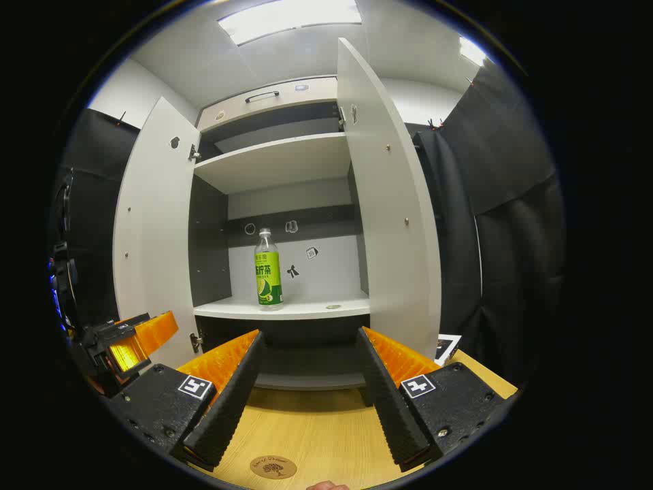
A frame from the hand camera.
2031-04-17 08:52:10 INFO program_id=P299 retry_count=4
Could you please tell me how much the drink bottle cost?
Sorry, I can't tell its price.
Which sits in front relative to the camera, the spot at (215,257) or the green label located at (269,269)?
The green label located at (269,269).
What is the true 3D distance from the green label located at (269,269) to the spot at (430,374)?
Roughly 48.9 cm.
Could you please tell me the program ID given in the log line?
The program ID in the log line is P299.
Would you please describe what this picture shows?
A wide-angle view shows a gripper's two jaws in front of an open cabinet, with a single drink bottle standing on one of its shelves.
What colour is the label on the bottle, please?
The label on the bottle is mostly green.
